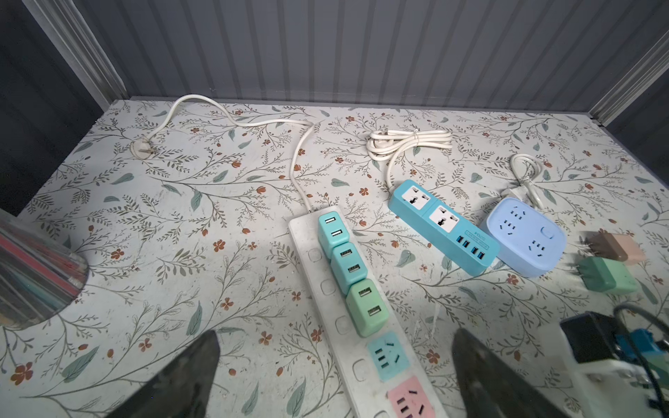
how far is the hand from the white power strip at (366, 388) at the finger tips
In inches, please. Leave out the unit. 7
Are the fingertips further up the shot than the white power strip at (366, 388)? yes
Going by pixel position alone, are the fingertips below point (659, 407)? no
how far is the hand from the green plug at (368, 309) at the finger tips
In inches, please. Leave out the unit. 5
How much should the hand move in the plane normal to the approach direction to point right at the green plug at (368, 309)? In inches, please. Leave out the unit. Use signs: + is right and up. (1, -4)
